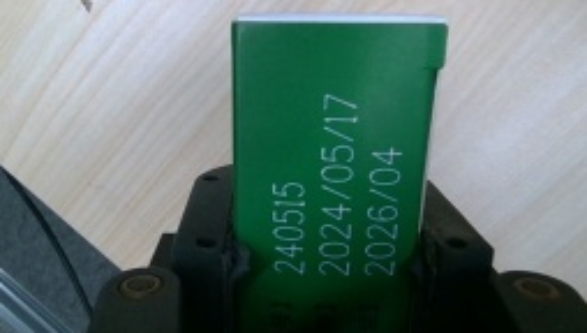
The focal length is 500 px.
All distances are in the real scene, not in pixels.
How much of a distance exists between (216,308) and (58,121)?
0.786 ft

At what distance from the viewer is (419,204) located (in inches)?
3.16

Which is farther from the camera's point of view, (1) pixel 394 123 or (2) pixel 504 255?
(2) pixel 504 255

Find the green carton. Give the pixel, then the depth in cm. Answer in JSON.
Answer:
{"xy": [336, 193], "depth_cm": 7.9}

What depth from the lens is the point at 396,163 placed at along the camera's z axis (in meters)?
0.078

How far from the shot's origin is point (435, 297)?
0.081 m

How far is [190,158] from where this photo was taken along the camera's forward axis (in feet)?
0.906

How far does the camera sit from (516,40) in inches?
9.73

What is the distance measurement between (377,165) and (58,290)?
111.6 centimetres

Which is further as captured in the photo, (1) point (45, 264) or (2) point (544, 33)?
(1) point (45, 264)

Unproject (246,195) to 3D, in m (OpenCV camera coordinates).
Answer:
(-0.008, 0.005, 0.080)

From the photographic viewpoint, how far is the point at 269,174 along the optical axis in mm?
79

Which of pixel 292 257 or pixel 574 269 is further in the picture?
pixel 574 269

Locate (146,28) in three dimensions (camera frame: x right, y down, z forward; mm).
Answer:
(-78, -73, 263)

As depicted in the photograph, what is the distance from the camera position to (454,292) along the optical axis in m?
0.081

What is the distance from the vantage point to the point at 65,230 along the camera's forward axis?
996mm

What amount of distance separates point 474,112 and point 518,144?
0.091 ft

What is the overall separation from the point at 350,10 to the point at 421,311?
19.7cm
